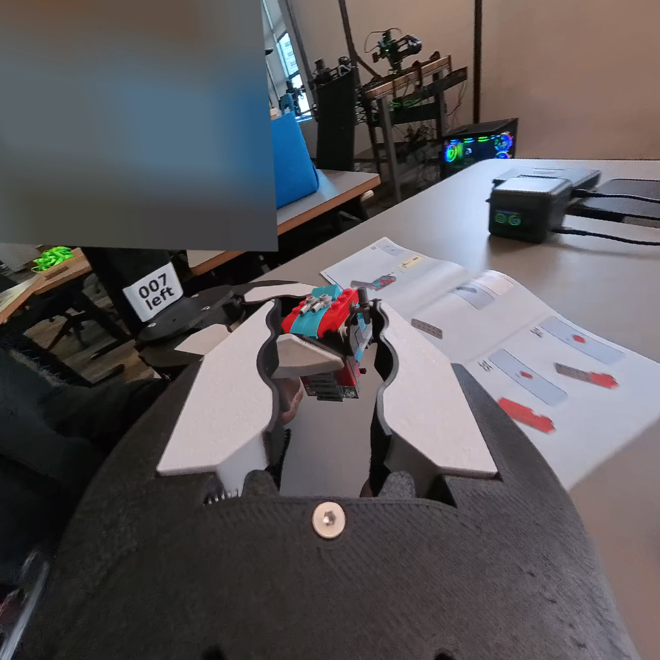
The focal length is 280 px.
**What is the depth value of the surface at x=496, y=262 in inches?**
13.3 in

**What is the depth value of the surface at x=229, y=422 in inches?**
2.8 in

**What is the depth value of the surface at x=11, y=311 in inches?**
52.7 in

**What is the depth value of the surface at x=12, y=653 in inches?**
5.8 in

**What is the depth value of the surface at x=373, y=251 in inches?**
17.8 in

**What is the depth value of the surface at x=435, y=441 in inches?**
2.7 in

